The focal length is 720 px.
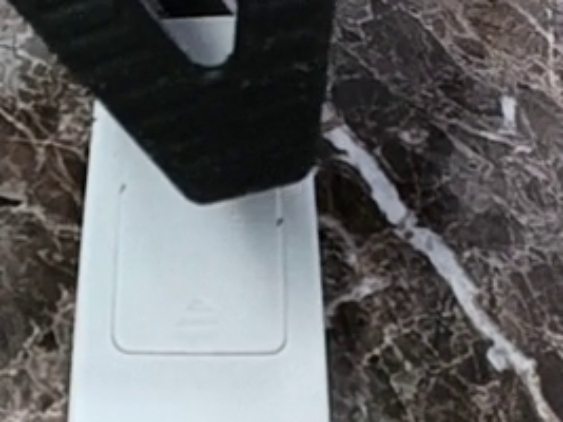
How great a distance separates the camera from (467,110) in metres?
0.15

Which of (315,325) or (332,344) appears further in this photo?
(332,344)

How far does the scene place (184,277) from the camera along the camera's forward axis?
0.10 meters

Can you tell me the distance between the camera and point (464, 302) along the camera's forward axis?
0.13 metres

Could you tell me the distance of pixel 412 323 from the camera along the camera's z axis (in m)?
0.13

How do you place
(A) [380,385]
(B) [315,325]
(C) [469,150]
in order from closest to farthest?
(B) [315,325] → (A) [380,385] → (C) [469,150]

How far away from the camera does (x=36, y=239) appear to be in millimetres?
125

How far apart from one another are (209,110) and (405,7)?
0.11 metres

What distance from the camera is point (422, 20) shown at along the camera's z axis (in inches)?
6.60

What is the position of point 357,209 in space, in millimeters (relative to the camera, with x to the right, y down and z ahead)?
(14, 0, 137)

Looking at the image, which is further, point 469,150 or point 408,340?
point 469,150

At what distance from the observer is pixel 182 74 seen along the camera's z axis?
2.92 inches

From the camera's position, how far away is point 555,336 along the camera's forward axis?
0.425 ft

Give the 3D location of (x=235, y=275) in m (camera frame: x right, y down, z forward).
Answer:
(-0.006, 0.009, 0.097)

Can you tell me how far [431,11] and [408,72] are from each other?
0.02 m

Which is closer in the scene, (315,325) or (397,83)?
(315,325)

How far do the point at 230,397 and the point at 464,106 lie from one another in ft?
0.30

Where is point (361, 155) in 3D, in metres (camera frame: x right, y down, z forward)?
(0.016, -0.011, 0.144)

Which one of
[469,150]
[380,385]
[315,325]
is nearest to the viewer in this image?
[315,325]

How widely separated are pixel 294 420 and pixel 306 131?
0.04 metres

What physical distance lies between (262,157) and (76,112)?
0.238 feet

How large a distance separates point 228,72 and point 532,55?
11.7 centimetres

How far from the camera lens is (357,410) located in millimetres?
117
